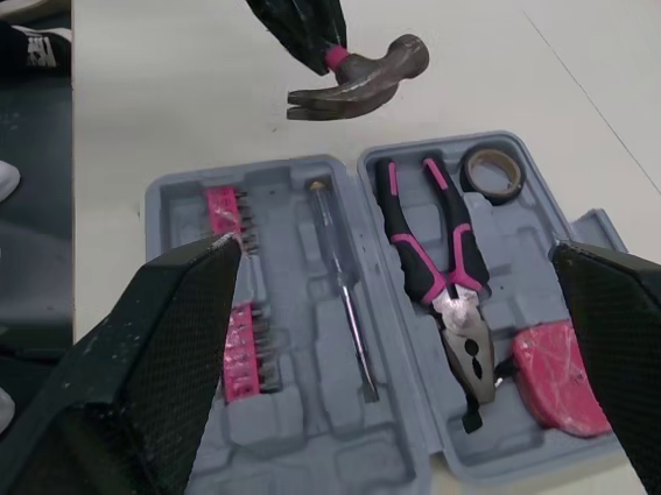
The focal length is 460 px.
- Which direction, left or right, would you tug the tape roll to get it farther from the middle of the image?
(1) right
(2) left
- 1
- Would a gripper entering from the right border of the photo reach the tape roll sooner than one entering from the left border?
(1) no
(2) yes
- 2
